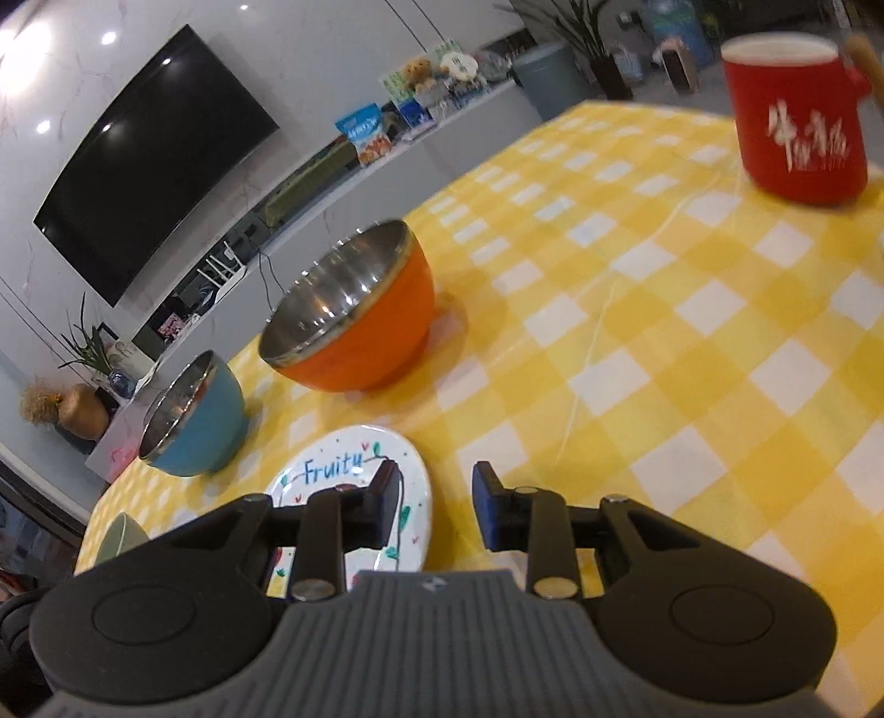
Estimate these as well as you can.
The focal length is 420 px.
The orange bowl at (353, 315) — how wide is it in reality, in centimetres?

Roughly 10 centimetres

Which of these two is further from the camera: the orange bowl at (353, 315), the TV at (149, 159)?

The TV

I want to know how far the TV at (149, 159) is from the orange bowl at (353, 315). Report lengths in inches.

Roughly 68 inches

